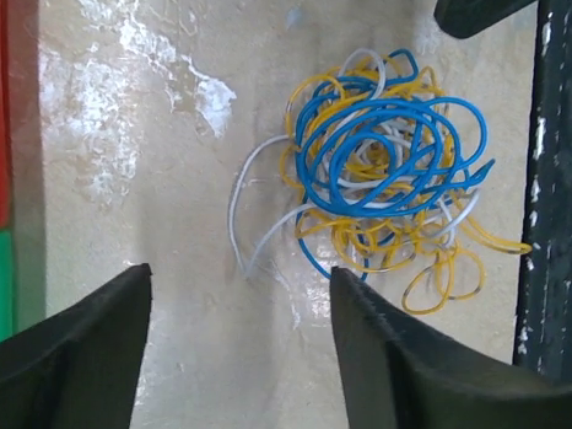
| nearest to cam (the spot at pixel (15, 80)|the spot at pixel (537, 216)) | spot at pixel (15, 80) |
| the spot at pixel (124, 143) camera distance (metres) | 0.192 |
| the spot at pixel (564, 209) depth estimate (metres) | 0.221 |
